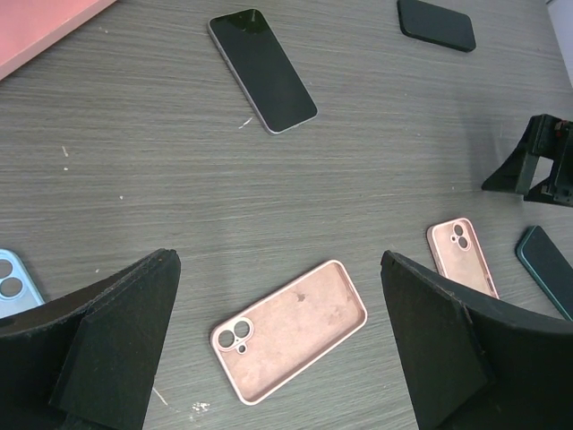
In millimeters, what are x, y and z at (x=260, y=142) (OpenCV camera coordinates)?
(-31, -86, 409)

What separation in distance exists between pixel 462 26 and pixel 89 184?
62.3 cm

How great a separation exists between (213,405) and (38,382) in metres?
0.300

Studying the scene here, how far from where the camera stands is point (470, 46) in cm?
58.4

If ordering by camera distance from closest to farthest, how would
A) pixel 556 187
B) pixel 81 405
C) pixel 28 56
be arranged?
pixel 81 405
pixel 28 56
pixel 556 187

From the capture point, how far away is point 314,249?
15.80 inches

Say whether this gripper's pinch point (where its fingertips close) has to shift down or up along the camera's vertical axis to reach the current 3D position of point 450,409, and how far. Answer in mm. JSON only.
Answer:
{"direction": "down", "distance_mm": 31}

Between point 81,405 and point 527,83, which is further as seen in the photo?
point 527,83

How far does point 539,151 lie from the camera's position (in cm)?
43.3

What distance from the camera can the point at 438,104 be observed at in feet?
1.750

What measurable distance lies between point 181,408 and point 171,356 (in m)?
0.046

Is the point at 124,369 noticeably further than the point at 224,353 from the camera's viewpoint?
No

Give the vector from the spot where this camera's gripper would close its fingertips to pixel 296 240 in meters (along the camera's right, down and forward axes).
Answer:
(0.014, 0.008, 0.247)

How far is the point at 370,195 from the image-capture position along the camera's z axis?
44.7 cm

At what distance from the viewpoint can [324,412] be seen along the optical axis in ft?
1.186

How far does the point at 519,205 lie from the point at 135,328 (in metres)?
0.603

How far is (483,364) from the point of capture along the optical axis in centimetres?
7.4

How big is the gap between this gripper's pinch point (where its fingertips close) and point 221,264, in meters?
0.222

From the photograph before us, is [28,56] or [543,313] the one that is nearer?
[28,56]

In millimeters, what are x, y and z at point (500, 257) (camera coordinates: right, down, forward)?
(308, 59, 503)

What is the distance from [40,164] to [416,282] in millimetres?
350

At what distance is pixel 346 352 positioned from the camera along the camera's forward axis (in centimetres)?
38.5

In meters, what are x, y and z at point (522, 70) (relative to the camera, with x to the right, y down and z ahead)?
(0.431, -0.269, 0.637)

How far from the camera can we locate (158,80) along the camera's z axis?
0.382m

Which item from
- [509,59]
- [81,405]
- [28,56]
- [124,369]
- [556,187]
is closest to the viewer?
[81,405]

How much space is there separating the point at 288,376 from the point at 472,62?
57.6 cm

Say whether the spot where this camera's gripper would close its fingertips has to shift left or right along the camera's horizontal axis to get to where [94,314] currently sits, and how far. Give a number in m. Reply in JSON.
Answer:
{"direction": "left", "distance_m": 0.043}
